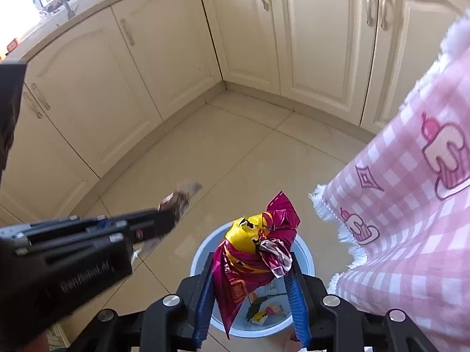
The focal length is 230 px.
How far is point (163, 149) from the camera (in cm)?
104.5
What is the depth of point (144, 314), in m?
0.067
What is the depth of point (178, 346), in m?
0.062
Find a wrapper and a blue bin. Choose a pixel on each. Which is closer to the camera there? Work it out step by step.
Wrapper: pixel (253, 255), depth ≈ 10.2 cm
Blue bin: pixel (243, 330), depth ≈ 37.7 cm
Comparison: 10.2 < 37.7
Closer: wrapper
